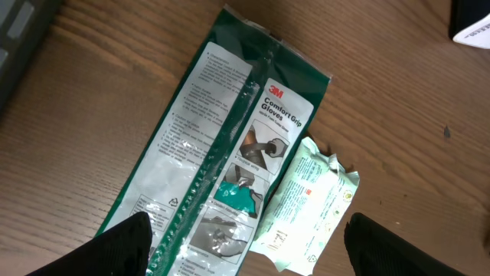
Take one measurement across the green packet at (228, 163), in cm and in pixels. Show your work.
Physical size ~ 13.1 cm
Endpoints: (157, 124), (274, 188)
Apparent size = sqrt((274 - 157)**2 + (188 - 124)**2) = 133 px
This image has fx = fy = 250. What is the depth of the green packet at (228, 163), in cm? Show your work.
Depth = focal length * physical size / apparent size = 250 * 13.1 / 133 = 24.6 cm
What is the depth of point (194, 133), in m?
0.236
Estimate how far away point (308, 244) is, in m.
0.256
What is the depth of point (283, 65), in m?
0.264
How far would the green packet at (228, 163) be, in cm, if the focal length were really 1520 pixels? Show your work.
Depth = focal length * physical size / apparent size = 1520 * 13.1 / 133 = 149.7 cm
